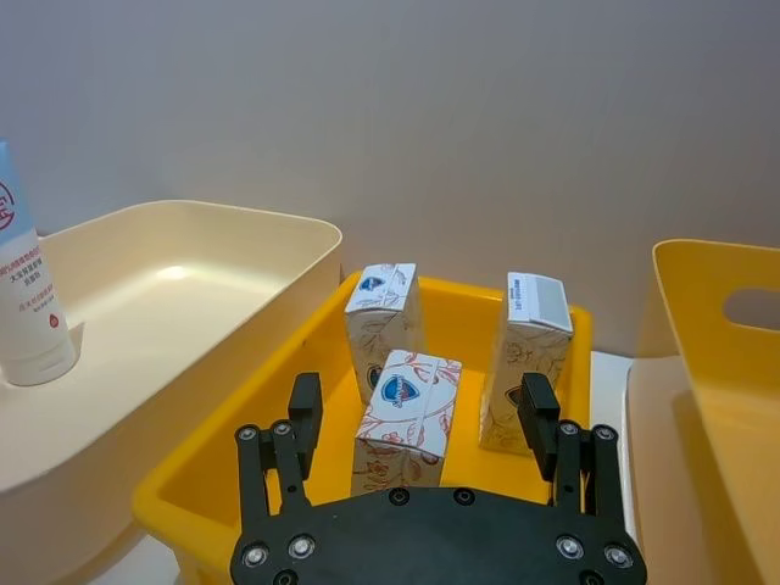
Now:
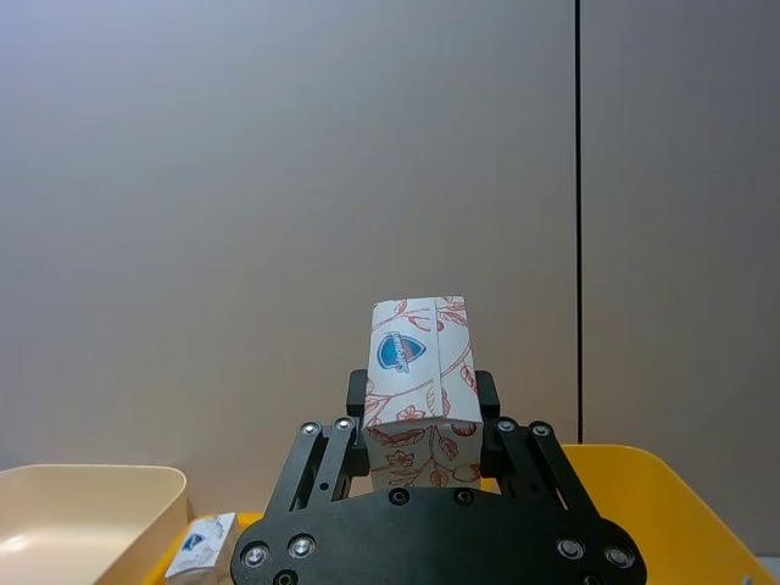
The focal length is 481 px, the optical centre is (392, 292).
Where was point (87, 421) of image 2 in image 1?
[236, 157]
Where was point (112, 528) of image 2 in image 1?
[260, 275]
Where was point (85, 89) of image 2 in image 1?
out of view
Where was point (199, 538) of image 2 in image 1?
[378, 281]
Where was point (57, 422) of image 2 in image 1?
[206, 156]
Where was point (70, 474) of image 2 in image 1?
[219, 214]
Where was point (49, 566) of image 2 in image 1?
[205, 297]
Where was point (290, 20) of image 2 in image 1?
out of view
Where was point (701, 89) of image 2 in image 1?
out of view
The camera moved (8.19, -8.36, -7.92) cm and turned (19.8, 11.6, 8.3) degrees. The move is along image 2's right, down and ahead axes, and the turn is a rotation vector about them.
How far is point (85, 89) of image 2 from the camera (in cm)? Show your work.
Match in image 1: out of view, so can't triangulate
Depth by eye ≈ 45.7 cm
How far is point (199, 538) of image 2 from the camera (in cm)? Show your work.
Match in image 1: (378, 281)
Lens distortion: small
Corrected for the turn = (378, 281) rotated by (-19.8, -11.6, -8.3) degrees = (286, 465)
Shift in x = 286 - 199 = 87 px
Pixels from centre = 286 - 392 = -106 px
Depth = (focal length * move right - pixels from centre * move ahead) / shift = (481 * 8.19 - (-106) * (-7.92)) / 87 = (3939.39 - 839.52) / 87 = 3099.87 / 87 = 35.6 cm
